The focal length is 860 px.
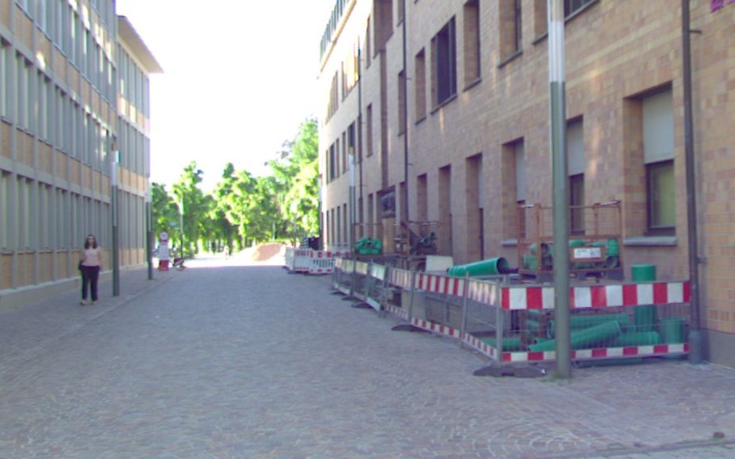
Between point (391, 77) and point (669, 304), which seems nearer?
point (669, 304)

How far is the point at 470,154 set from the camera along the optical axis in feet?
67.9

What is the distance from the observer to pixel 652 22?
1137 cm

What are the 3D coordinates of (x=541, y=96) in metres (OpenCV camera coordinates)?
(3.27, -2.42, 15.74)

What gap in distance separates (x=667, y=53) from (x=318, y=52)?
1925 inches

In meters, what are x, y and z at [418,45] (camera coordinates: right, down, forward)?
(1.65, -5.57, 26.48)

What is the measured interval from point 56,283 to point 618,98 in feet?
69.6

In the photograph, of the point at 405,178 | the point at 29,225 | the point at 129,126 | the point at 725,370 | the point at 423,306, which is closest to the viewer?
the point at 725,370

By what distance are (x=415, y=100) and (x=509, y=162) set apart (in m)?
9.42

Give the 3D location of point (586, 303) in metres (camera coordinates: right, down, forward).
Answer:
(2.57, 0.85, 9.86)

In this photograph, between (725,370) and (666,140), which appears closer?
(725,370)

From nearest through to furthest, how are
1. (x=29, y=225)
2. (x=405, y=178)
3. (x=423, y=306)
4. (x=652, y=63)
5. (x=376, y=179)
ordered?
(x=652, y=63) < (x=423, y=306) < (x=29, y=225) < (x=405, y=178) < (x=376, y=179)

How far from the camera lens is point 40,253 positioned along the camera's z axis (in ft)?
86.6

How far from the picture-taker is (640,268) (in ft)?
34.7

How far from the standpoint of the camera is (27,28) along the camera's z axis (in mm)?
24884

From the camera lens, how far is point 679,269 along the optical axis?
10.7 m

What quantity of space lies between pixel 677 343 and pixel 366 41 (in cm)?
2904

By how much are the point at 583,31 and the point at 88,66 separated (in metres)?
25.9

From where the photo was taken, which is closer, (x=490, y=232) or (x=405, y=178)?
(x=490, y=232)

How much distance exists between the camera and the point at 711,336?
32.9ft

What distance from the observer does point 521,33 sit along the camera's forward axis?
16.6 metres

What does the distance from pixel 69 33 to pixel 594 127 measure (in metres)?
23.2

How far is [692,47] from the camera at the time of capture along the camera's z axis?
10.1 metres
